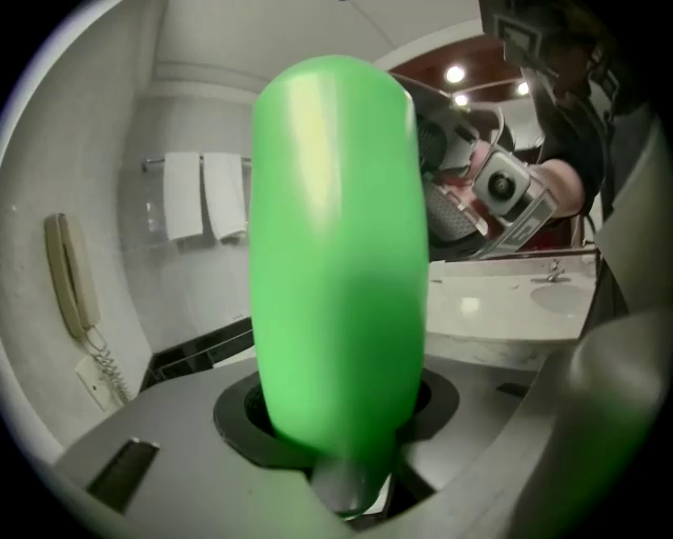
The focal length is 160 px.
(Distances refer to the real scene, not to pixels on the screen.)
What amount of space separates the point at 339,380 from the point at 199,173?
0.802 m

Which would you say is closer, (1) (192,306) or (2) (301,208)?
(2) (301,208)

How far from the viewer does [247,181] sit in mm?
692

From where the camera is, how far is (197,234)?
0.465 meters

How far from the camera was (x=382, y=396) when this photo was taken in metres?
0.046

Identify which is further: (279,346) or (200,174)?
(200,174)

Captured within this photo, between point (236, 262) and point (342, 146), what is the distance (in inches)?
29.89

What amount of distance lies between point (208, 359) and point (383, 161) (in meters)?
0.862

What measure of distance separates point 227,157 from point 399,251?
84.0 cm

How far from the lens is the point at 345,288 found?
0.044 m

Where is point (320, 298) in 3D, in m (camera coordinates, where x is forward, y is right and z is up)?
(0.044, -0.004, -0.009)

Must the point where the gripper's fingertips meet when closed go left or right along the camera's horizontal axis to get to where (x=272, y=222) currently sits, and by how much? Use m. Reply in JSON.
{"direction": "left", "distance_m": 0.027}

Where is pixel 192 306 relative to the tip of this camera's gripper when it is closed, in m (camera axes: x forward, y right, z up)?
(0.398, -0.582, -0.118)

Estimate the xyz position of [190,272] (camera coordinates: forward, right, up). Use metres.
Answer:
(0.512, -0.578, -0.030)

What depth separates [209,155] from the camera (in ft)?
1.600

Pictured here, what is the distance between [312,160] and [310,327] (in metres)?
0.050

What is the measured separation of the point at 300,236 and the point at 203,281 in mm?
737

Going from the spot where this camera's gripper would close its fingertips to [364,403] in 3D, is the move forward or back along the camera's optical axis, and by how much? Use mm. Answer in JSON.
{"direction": "back", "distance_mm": 65}

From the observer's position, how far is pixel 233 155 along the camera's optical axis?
562 mm

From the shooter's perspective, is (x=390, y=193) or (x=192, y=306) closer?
(x=390, y=193)

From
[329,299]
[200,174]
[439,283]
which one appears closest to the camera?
[329,299]

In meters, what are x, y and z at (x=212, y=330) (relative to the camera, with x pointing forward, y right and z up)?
(0.557, -0.521, -0.282)

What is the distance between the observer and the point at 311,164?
4.3 centimetres

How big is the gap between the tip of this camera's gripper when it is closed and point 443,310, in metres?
0.683

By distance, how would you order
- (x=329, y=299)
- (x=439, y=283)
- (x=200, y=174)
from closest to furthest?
(x=329, y=299), (x=200, y=174), (x=439, y=283)

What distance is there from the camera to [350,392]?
44 mm

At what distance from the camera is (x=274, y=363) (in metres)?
0.049
